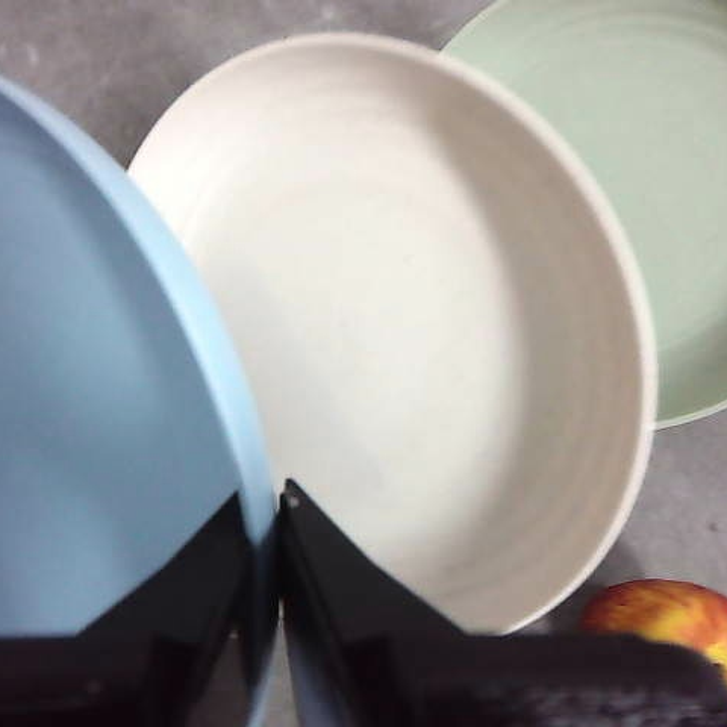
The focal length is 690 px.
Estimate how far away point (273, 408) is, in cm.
27.0
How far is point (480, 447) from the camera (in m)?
0.22
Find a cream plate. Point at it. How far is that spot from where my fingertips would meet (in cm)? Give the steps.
Where the fingertips would meet: pixel (268, 503), depth ≈ 13.3 cm
Cream plate: pixel (423, 302), depth ≈ 22.8 cm
Ahead = object depth − fingertip depth = 22.8 − 13.3 = 9.5 cm
Right of the fingertips ≈ 5.1 cm
Down from the fingertips ≈ -4.8 cm
Distance = √(ahead² + right² + down²) = √(9.5² + 5.1² + (-4.8)²) = 11.8 cm
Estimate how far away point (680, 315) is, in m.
0.31
